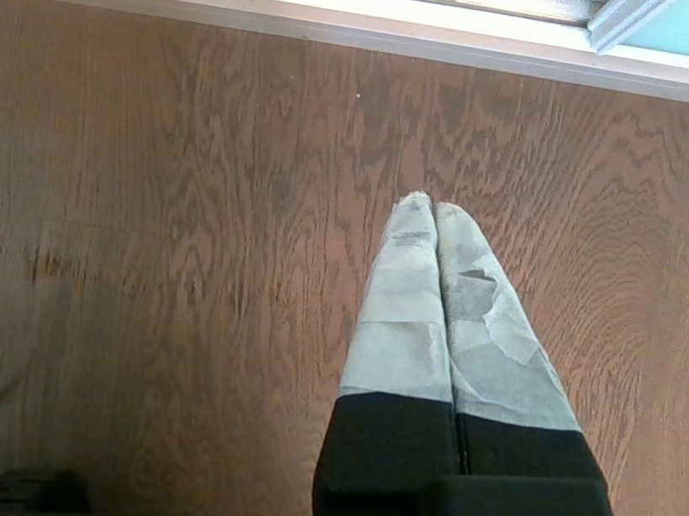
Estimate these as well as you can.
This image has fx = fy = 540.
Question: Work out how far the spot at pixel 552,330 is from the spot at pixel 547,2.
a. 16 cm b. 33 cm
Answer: b

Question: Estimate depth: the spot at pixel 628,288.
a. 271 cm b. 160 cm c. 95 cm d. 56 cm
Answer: d

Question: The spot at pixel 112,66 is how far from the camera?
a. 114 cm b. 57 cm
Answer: b

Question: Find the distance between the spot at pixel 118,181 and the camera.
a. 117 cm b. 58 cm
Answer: b

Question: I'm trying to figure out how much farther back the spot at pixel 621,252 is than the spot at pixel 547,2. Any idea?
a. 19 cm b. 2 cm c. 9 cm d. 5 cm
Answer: c

